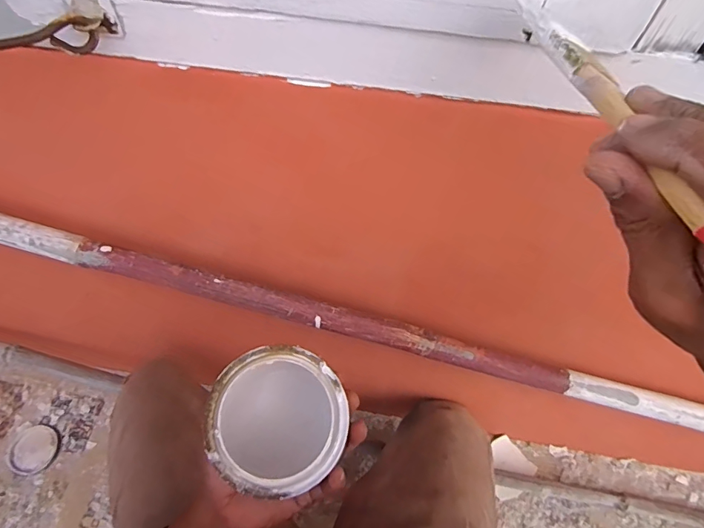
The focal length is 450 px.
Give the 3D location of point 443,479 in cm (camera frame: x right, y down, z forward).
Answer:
(12.8, 30.6, 64.0)

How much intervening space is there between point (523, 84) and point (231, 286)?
34.7 cm

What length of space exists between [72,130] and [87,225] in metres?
0.212

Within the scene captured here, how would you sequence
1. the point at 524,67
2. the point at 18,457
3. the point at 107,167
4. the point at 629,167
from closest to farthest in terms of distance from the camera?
the point at 629,167
the point at 524,67
the point at 107,167
the point at 18,457

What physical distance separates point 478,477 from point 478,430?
106 mm

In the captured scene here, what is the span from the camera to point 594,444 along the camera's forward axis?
3.045ft

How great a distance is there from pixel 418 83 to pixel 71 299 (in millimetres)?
1332

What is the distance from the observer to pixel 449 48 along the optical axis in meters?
0.289

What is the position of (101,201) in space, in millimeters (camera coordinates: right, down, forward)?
(-458, -114, 794)

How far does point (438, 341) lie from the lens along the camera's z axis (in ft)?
1.784

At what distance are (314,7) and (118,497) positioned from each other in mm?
622

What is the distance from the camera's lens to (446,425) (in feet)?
2.379

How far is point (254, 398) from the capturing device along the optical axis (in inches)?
15.85

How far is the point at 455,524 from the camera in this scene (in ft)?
1.917

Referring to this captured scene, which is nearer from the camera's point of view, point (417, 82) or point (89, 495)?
point (417, 82)

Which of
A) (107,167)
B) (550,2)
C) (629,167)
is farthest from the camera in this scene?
(107,167)

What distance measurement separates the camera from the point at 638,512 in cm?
84.9

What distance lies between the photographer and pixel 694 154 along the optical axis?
15.5 centimetres

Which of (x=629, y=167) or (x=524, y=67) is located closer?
(x=629, y=167)

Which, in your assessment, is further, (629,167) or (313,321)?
(313,321)

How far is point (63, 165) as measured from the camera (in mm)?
705

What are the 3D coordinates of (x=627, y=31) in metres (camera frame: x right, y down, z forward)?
(0.156, -0.133, 0.262)

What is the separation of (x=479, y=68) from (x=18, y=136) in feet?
2.155
